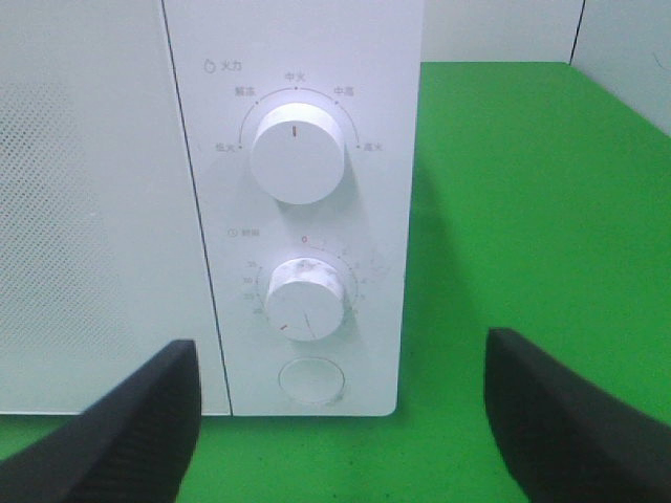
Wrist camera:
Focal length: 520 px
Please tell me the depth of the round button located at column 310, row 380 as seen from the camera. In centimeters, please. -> 28.3
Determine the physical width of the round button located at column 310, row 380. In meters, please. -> 0.035
